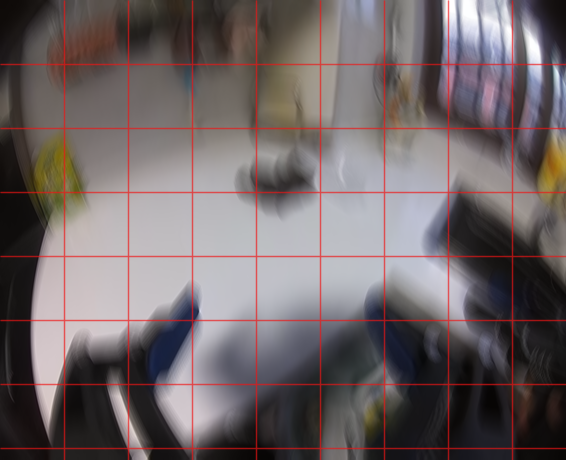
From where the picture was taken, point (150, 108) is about 40.1 centimeters away.
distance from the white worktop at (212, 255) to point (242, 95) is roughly 53.4 centimeters
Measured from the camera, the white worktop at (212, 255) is 26.0 centimeters away.
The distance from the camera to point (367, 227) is 31.1 centimeters.
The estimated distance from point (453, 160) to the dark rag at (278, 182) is 62.5 centimeters.
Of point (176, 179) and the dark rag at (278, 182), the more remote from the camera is point (176, 179).
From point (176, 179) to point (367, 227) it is 38.6 centimeters.
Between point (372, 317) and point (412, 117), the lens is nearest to point (372, 317).
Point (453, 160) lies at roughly 52.4 centimeters from the camera.
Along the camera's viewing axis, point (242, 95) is 54.5 centimeters out.
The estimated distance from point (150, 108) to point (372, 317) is 61.0 centimeters.
